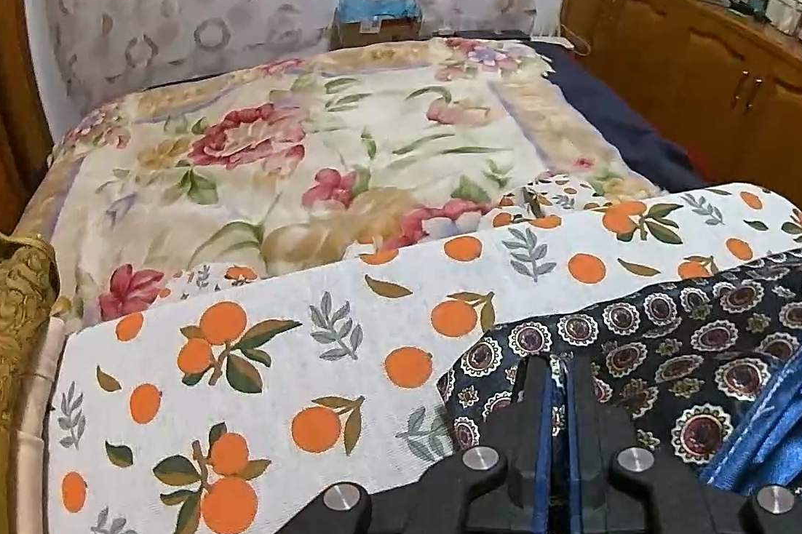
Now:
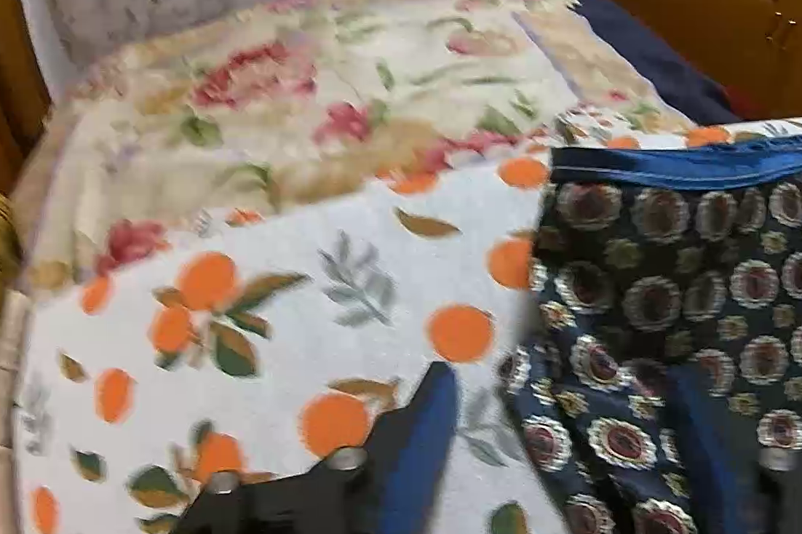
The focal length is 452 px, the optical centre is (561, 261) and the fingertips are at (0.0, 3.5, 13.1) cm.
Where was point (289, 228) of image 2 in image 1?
[283, 286]
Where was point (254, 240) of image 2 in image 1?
[257, 294]
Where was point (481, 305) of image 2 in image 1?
[424, 348]
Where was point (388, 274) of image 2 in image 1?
[358, 323]
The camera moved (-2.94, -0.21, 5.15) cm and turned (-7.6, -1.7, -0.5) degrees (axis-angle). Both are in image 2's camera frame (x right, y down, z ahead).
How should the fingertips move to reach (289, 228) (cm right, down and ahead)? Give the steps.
Match in image 1: (283, 286)
Lens distortion: too large to triangulate
Depth ≈ 14.6 cm
Right of the camera ≈ -10.1 cm
Down from the camera ≈ -1.2 cm
From the fingertips = (right, down, depth) − fingertips = (-10.1, -1.2, 14.6) − (0.0, 3.5, 13.1) = (-10.1, -4.7, 1.5) cm
Between the fingers? no
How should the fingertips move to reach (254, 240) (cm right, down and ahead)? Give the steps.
Match in image 1: (257, 294)
Lens distortion: too large to triangulate
Depth ≈ 14.0 cm
Right of the camera ≈ -11.5 cm
Down from the camera ≈ -0.8 cm
From the fingertips = (right, down, depth) − fingertips = (-11.5, -0.8, 14.0) − (0.0, 3.5, 13.1) = (-11.5, -4.3, 0.9) cm
Between the fingers? no
